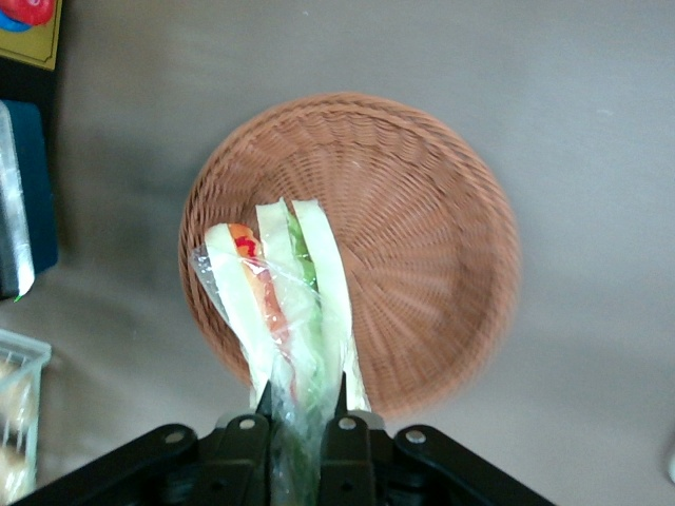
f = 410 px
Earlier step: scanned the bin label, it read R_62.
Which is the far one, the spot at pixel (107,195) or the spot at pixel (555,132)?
The spot at pixel (107,195).
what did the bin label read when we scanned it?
The bin label read R_62.
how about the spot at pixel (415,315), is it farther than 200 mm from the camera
Yes.
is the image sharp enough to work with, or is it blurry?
It's a little soft and grainy, but the main objects are clear enough to make out.
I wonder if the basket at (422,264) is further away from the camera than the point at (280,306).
Yes.
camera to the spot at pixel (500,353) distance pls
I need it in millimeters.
Approximately 408 mm.
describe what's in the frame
A black gripper holds a plastic-wrapped sandwich over a round woven basket on a grey surface, with a few other items partly visible along the left edge.
